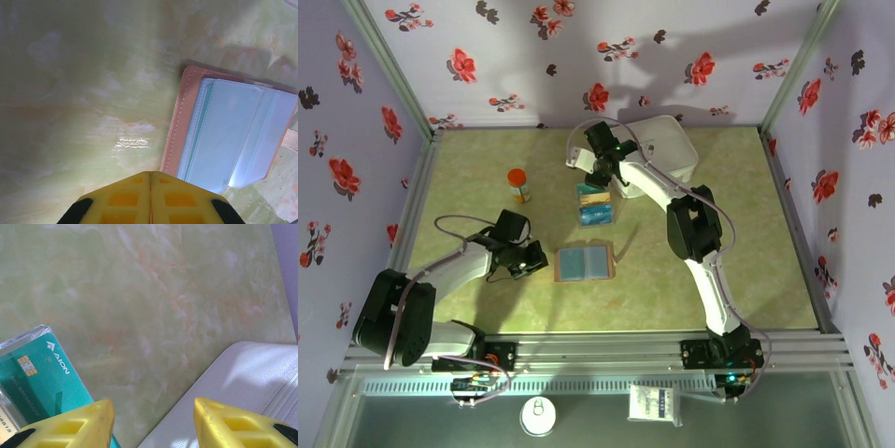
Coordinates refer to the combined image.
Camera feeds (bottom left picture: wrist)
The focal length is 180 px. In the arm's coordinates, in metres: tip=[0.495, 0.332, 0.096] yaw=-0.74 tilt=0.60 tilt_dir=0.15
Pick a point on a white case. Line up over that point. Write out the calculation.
White case: at (246, 378)
Spot straight below the gripper: (118, 379)
Error right in the picture ~ 0.100 m
Error up in the picture ~ 0.000 m
Picture right, in the arm's axes = (cos(yaw), sin(yaw)) = (cos(-0.74), sin(-0.74)) = (0.738, -0.674)
Picture up, in the arm's axes = (-sin(yaw), cos(yaw)) = (0.674, 0.738)
Move = error right * picture right + error up * picture up = 0.100 * (0.738, -0.674) + 0.000 * (0.674, 0.738) = (0.074, -0.067) m
Goal = tip + move = (0.495, 0.332) + (0.074, -0.067) = (0.569, 0.265) m
Length of the move = sqrt(0.074**2 + (-0.067)**2) = 0.100 m
Lined up to begin with (within 0.02 m)? 0.100 >= 0.02, so no
